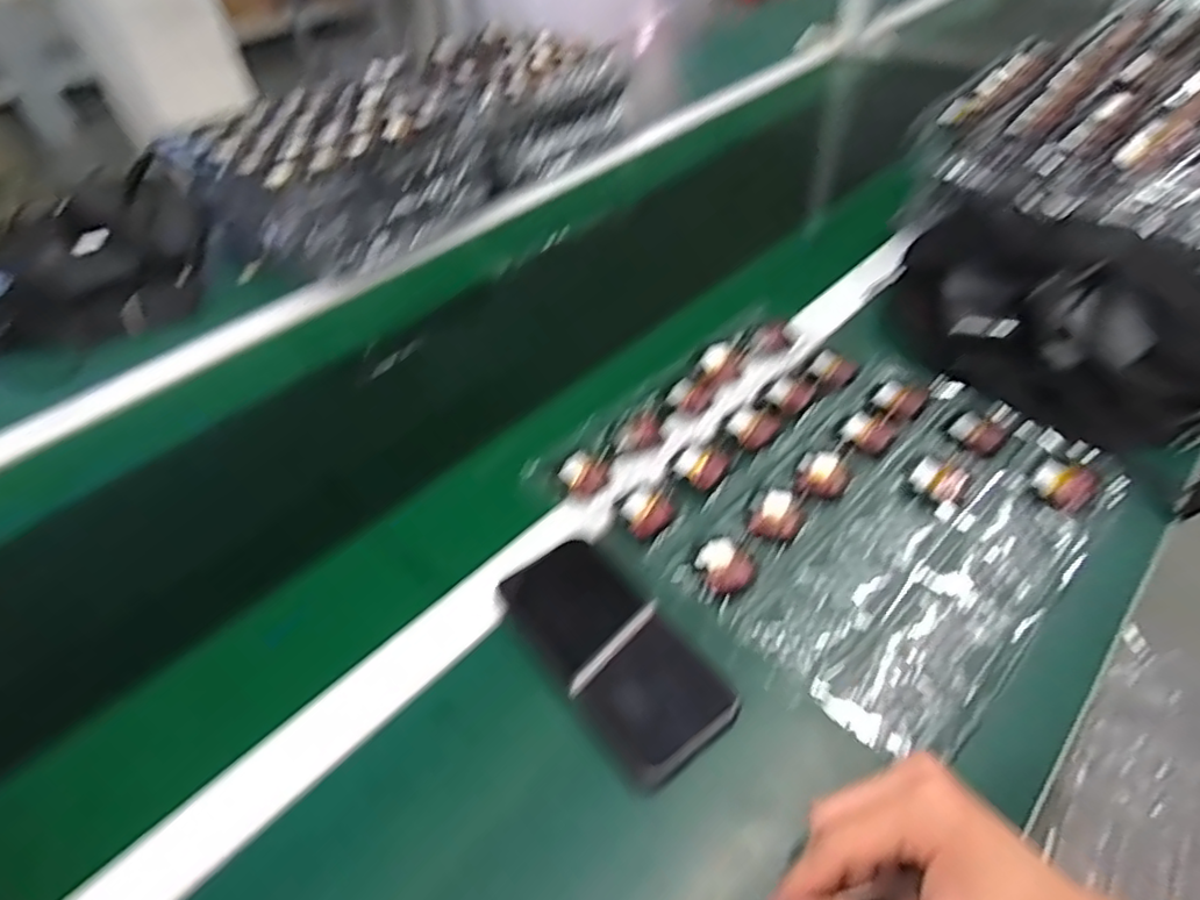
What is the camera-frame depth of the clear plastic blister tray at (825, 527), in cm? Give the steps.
Edges: (590, 417), (993, 702)
True span parallel to the image plane ≈ 37.4 cm
Span in the image = sqrt((993 - 590)^2 + (702 - 417)^2) = 494 px
Focal length ≈ 690 px
Distance from the camera = focal length * true span / span in the image = 690 * 37.4 / 494 = 52.2 cm
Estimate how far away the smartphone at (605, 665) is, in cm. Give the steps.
Edges: (535, 560), (697, 755)
True span parallel to the image plane ≈ 15.8 cm
Span in the image = sqrt((697 - 535)^2 + (755 - 560)^2) = 254 px
Distance from the camera = focal length * true span / span in the image = 690 * 15.8 / 254 = 42.9 cm
